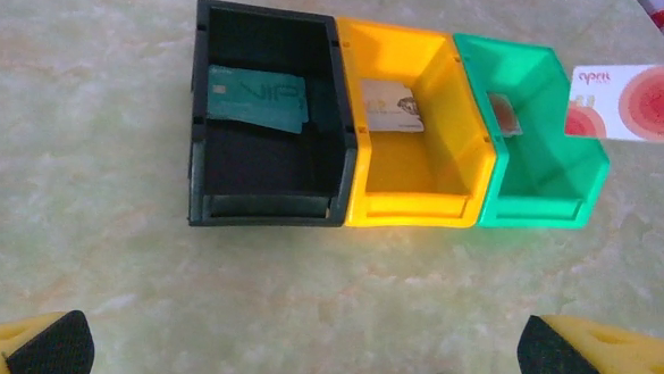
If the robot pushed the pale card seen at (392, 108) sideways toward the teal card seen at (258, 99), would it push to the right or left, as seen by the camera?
left
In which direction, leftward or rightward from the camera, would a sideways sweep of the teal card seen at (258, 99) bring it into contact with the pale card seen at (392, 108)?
rightward
